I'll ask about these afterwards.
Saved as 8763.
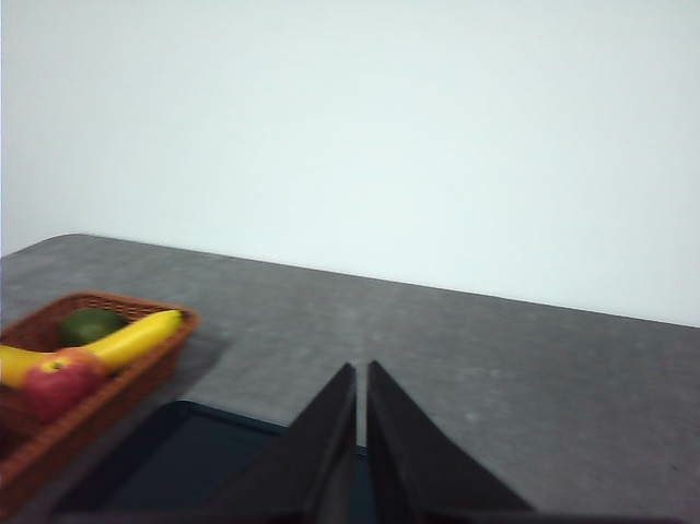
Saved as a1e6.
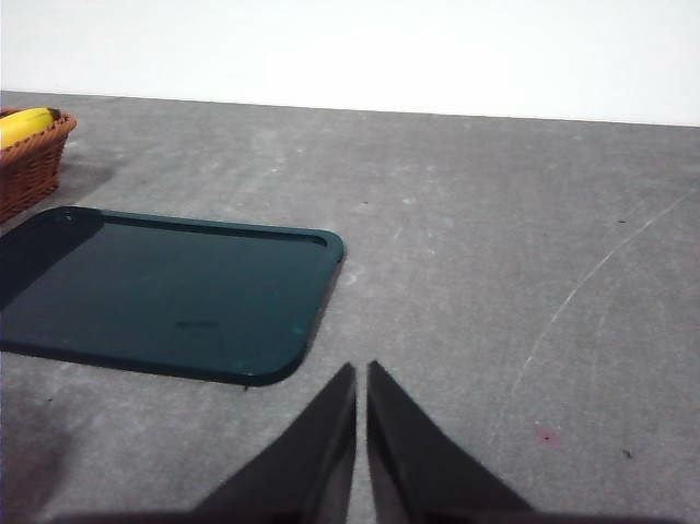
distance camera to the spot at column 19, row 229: 0.406 m
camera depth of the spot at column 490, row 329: 0.313 m
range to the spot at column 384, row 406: 0.097 m
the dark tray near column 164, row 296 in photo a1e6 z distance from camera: 0.335 m
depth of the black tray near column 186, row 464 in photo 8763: 0.451 m
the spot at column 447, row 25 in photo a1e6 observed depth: 0.632 m
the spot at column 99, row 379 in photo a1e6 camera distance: 0.278 m
